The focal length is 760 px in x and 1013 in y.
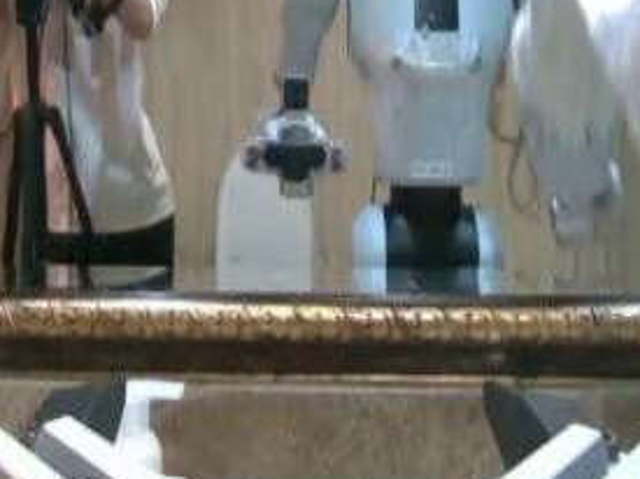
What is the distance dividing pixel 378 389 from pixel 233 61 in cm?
219.0

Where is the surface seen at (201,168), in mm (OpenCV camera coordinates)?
(-420, -188, 2584)

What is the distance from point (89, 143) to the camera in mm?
1508

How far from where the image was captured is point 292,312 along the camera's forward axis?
58.0cm

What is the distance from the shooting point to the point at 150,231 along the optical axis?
155.6cm

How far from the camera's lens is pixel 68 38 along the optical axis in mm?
1475

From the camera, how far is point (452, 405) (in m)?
0.598

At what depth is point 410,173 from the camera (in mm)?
1185

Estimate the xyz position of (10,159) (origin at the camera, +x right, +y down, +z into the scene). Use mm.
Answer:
(-638, -124, 1493)

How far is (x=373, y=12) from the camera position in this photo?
1.163m

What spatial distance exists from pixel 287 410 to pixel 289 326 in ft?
0.168

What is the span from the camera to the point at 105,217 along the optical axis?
5.000ft

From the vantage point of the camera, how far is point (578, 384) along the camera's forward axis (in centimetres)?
60.2

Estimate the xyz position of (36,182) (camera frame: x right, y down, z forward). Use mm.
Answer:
(-572, -86, 1466)
